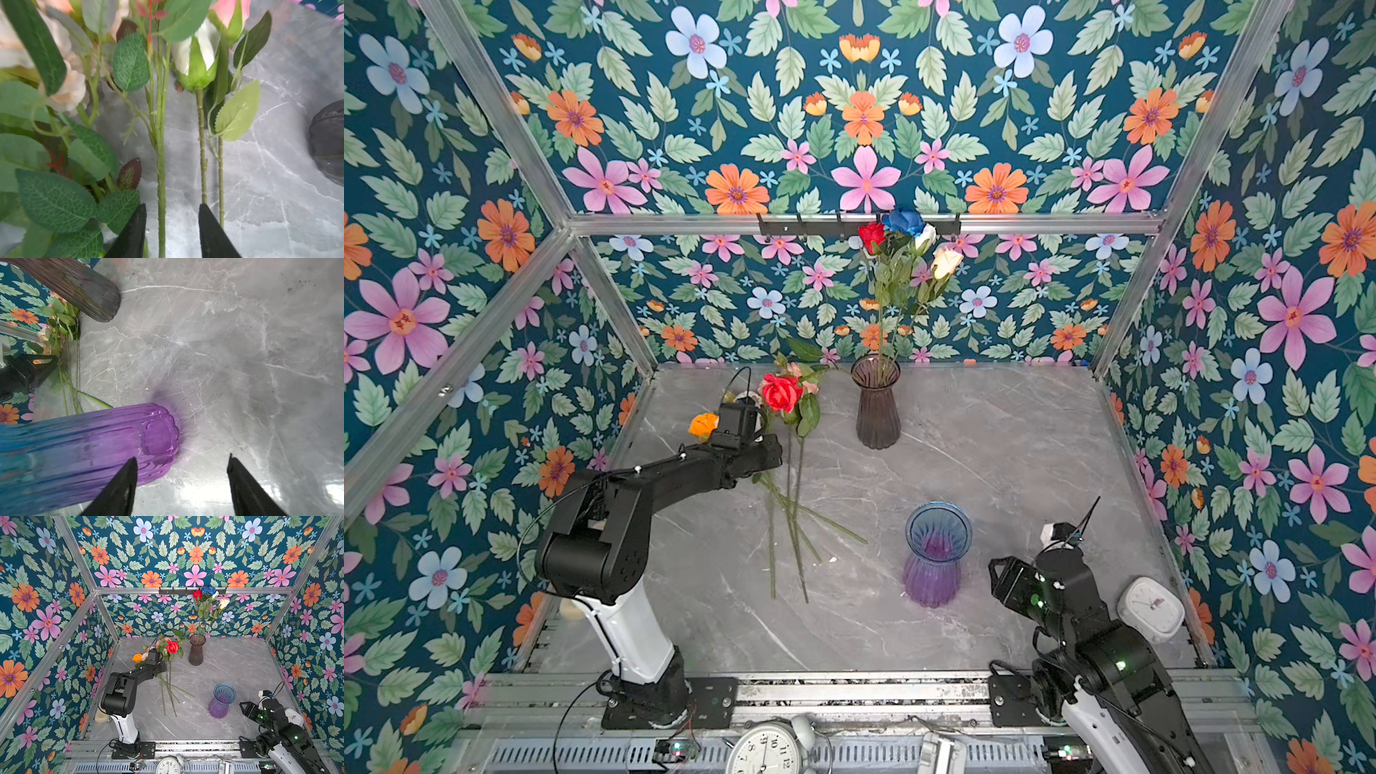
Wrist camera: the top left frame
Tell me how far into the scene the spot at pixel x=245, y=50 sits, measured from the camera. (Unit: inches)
The camera is 5.7 in from the spot at pixel x=245, y=50.
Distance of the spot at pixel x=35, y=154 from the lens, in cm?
Somewhere near 9.8 cm.
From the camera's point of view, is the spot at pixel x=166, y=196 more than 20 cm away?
No.
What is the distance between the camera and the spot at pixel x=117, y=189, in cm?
It's roughly 10.9 cm from the lens.
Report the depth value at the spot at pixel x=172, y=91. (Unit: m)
About 0.156 m from the camera.
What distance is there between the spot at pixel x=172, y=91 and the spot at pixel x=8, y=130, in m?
I get 0.130 m.
